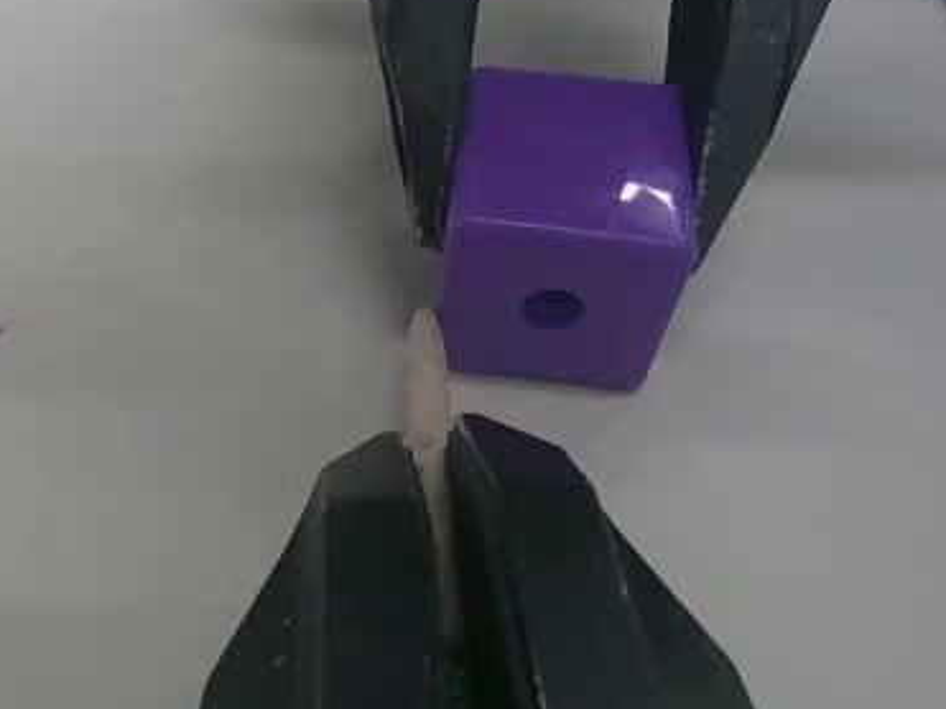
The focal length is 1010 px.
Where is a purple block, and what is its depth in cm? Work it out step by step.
Position in the image: (564, 223)
Endpoints: (449, 215), (695, 243)
Size in pixels = √((695 − 449)² + (243 − 215)²) = 248 px
Physical size ≈ 2.8 cm
Distance = focal length × physical size / size in pixels = 1010 × 2.8 / 248 = 11.4 cm
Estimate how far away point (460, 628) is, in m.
0.078
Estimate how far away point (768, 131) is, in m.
0.119
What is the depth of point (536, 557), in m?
0.070
